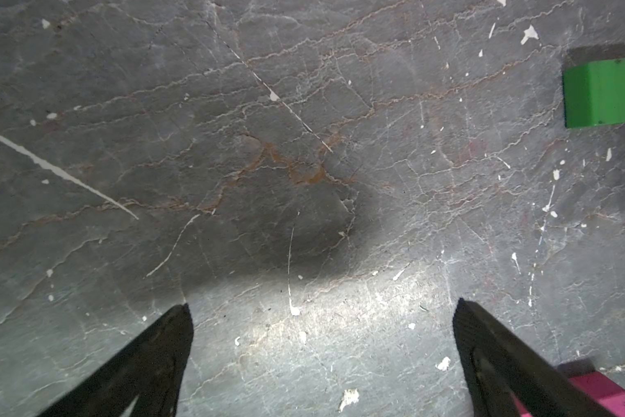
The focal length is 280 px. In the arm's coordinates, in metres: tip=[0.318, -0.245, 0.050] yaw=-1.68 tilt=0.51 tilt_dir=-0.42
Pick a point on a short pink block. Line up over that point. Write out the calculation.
Short pink block: at (593, 383)
Going straight down, the gripper lands at: (310, 281)
Offset right in the image ≈ 0.156 m
Offset up in the image ≈ -0.060 m
Image right, in the arm's axes = (cos(yaw), sin(yaw)) = (cos(-1.68), sin(-1.68)) = (-0.109, -0.994)
Image up, in the arm's axes = (-sin(yaw), cos(yaw)) = (0.994, -0.109)
Move = offset right × image right + offset up × image up = 0.156 × (-0.109, -0.994) + (-0.060) × (0.994, -0.109) = (-0.077, -0.149) m
New position = tip + move = (0.318, -0.245) + (-0.077, -0.149) = (0.241, -0.394) m
Length of the move = √((-0.077)² + (-0.149)²) = 0.168 m
Lined up already (within 0.02 m)? 0.168 ≥ 0.02, so no
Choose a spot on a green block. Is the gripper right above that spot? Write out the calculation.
Green block: at (599, 84)
Going straight down, the gripper lands at: (310, 281)
Offset right in the image ≈ 0.143 m
Offset up in the image ≈ 0.089 m
Image right, in the arm's axes = (cos(yaw), sin(yaw)) = (cos(-1.68), sin(-1.68)) = (-0.109, -0.994)
Image up, in the arm's axes = (-sin(yaw), cos(yaw)) = (0.994, -0.109)
Move = offset right × image right + offset up × image up = 0.143 × (-0.109, -0.994) + 0.089 × (0.994, -0.109) = (0.073, -0.152) m
New position = tip + move = (0.318, -0.245) + (0.073, -0.152) = (0.391, -0.397) m
Length of the move = √(0.073² + (-0.152)²) = 0.169 m
Lined up (within 0.02 m)? 0.169 ≥ 0.02, so no
